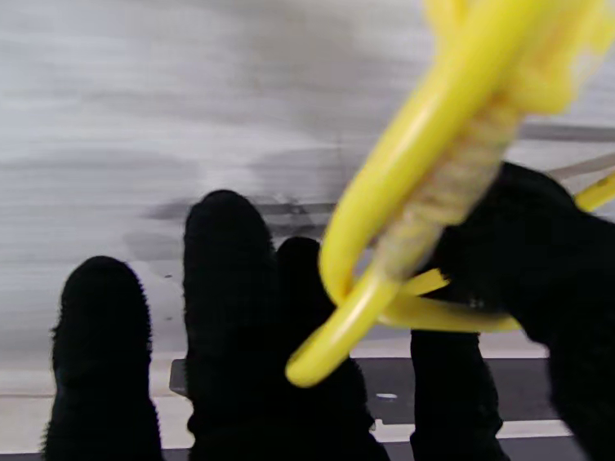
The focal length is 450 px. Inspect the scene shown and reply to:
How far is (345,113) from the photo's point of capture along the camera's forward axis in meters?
0.078

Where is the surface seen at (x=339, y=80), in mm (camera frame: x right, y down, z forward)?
(5, -23, 71)

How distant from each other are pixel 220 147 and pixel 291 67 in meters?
0.025

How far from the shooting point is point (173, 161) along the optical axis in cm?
9.2

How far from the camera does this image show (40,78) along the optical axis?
7.1cm

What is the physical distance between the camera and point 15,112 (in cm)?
7.8

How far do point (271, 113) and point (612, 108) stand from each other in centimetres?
6.2

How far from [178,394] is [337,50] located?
330 mm

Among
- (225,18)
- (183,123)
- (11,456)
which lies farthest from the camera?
(11,456)

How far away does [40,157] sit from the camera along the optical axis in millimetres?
90

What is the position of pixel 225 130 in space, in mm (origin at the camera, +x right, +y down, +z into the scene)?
(-14, -18, 83)

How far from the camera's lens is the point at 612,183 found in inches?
3.85

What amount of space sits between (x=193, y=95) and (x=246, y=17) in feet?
0.059

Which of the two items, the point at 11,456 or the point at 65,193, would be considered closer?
the point at 65,193

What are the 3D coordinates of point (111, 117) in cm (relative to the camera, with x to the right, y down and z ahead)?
(-3.2, -1.9, 8.0)

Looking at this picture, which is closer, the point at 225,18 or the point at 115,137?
the point at 225,18

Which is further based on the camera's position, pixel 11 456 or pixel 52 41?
pixel 11 456

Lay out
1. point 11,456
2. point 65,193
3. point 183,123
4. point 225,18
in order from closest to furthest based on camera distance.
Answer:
point 225,18 < point 183,123 < point 65,193 < point 11,456

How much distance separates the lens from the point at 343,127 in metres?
0.082

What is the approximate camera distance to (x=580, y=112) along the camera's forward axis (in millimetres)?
78

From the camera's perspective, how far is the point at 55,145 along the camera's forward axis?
8.7 cm

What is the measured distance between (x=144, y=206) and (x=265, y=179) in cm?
3.1

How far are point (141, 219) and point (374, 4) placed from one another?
8.0 centimetres
